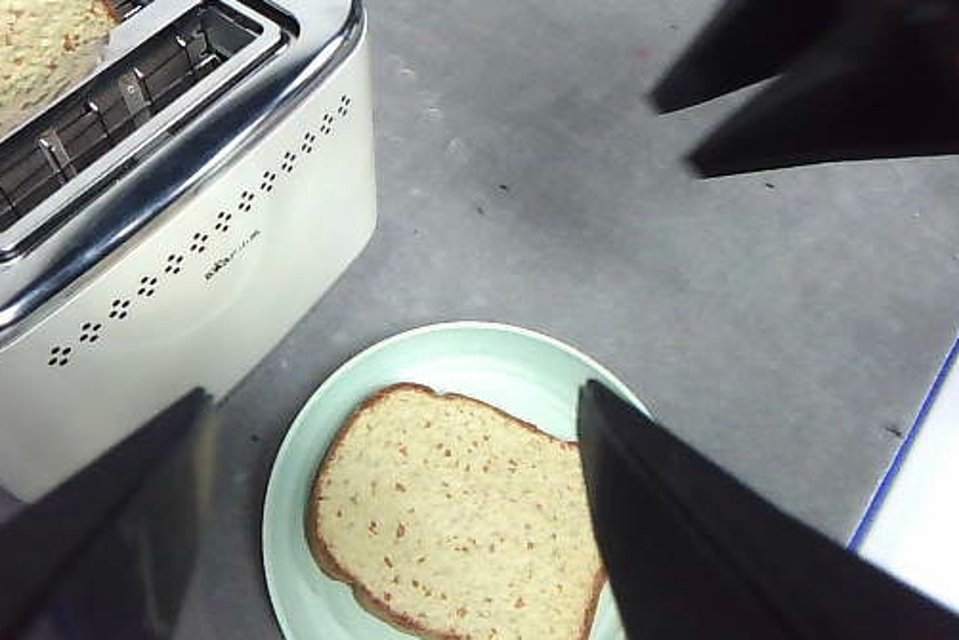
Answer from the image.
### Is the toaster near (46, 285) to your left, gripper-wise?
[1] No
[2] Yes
[2] Yes

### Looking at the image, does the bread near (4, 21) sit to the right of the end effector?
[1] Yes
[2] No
[2] No

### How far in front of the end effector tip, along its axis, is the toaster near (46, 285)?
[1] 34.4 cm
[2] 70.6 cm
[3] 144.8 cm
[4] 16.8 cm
[4] 16.8 cm

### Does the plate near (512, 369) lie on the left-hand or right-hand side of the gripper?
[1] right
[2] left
[1] right

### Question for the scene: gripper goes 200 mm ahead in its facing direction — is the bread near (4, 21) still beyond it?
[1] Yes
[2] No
[1] Yes

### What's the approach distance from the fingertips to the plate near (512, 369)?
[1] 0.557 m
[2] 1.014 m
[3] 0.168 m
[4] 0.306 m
[4] 0.306 m

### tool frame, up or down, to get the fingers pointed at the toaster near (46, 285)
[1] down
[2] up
[1] down

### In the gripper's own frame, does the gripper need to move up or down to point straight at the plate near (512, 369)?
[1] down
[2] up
[1] down

